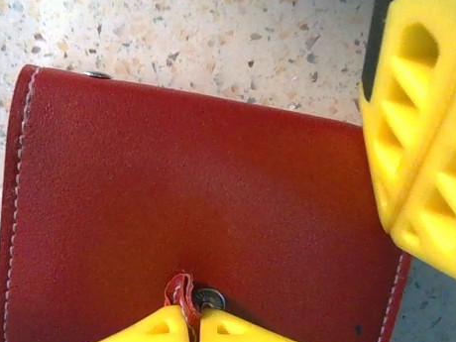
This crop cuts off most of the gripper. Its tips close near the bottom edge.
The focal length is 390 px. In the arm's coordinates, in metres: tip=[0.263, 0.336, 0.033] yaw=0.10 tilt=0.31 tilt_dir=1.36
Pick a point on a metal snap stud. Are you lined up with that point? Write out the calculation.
Metal snap stud: pixel (210, 298)
Going straight down, the gripper lands at: (188, 291)
Offset right in the picture ≈ 0.005 m
Offset up in the picture ≈ 0.007 m
Picture right, in the arm's axes = (cos(yaw), sin(yaw)) = (cos(0.10), sin(0.10)) = (0.995, 0.100)
Picture up, in the arm's axes = (-sin(yaw), cos(yaw)) = (-0.100, 0.995)
Move = offset right × picture right + offset up × picture up = 0.005 × (0.995, 0.100) + 0.007 × (-0.100, 0.995) = (0.004, 0.007) m
Goal = tip + move = (0.263, 0.336) + (0.004, 0.007) = (0.267, 0.343) m
Length of the move = √(0.004² + 0.007²) = 0.008 m
Lined up (within 0.02 m)? 0.008 < 0.02, so yes
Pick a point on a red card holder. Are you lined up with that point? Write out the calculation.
Red card holder: pixel (198, 212)
Going straight down, the gripper lands at: (188, 291)
Offset right in the picture ≈ 0.002 m
Offset up in the picture ≈ 0.028 m
Picture right, in the arm's axes = (cos(yaw), sin(yaw)) = (cos(0.10), sin(0.10)) = (0.995, 0.100)
Picture up, in the arm's axes = (-sin(yaw), cos(yaw)) = (-0.100, 0.995)
Move = offset right × picture right + offset up × picture up = 0.002 × (0.995, 0.100) + 0.028 × (-0.100, 0.995) = (-0.001, 0.028) m
Goal = tip + move = (0.263, 0.336) + (-0.001, 0.028) = (0.262, 0.364) m
Length of the move = √((-0.001)² + 0.028²) = 0.028 m
Lined up (within 0.02 m)? 0.028 ≥ 0.02, so no
